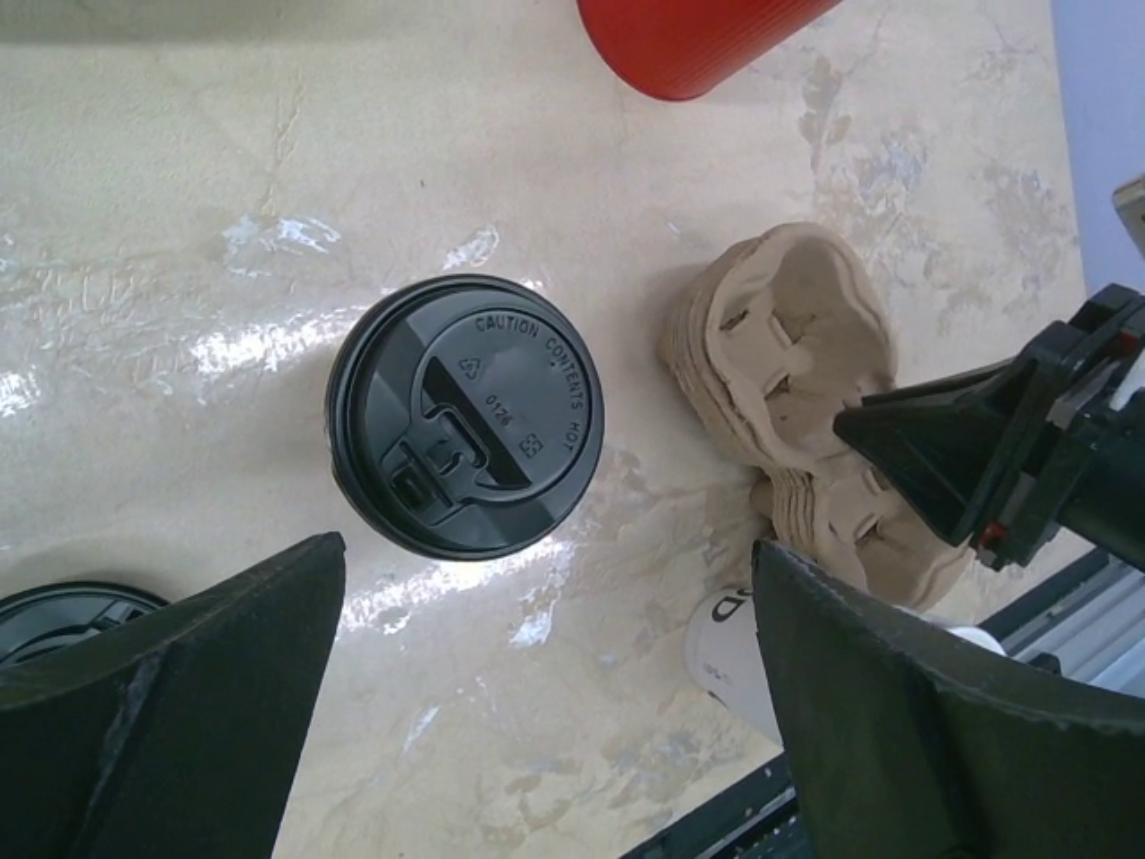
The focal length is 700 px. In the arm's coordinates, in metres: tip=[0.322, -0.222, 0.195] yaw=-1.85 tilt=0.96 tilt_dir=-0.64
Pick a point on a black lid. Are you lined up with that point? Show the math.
Black lid: at (467, 407)
Where the gripper would land, going straight down: (457, 524)
Error right in the image ≈ 0.004 m
Error up in the image ≈ 0.034 m
Image right, in the arm's axes = (cos(yaw), sin(yaw)) = (cos(-1.85), sin(-1.85)) = (-0.276, -0.961)
Image up, in the arm's axes = (-sin(yaw), cos(yaw)) = (0.961, -0.276)
Move = error right × image right + error up × image up = 0.004 × (-0.276, -0.961) + 0.034 × (0.961, -0.276) = (0.032, -0.013) m
Target = tip + move = (0.322, -0.222) + (0.032, -0.013) = (0.354, -0.235) m
Distance to move = √(0.032² + (-0.013)²) = 0.035 m
Lined up (within 0.02 m)? 0.035 ≥ 0.02, so no
